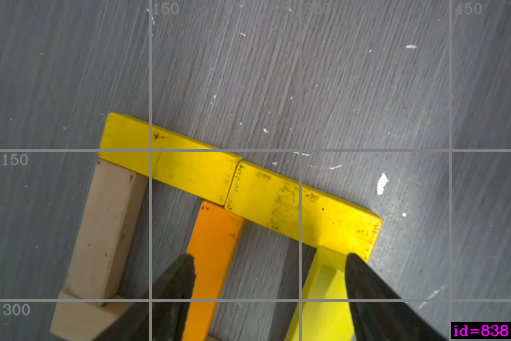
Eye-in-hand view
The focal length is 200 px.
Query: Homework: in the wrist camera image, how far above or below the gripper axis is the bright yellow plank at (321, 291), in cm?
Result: 3.0 down
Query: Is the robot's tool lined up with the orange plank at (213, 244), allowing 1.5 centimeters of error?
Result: No.
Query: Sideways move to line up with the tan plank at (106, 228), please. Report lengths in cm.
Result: 10.2 left
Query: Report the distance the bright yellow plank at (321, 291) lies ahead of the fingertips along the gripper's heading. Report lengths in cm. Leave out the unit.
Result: 0.7
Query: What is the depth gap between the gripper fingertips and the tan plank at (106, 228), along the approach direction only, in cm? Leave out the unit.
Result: 3.4
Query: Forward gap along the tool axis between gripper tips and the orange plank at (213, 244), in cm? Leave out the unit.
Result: 2.6
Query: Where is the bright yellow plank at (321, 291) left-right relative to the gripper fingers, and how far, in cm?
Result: 3.2 right
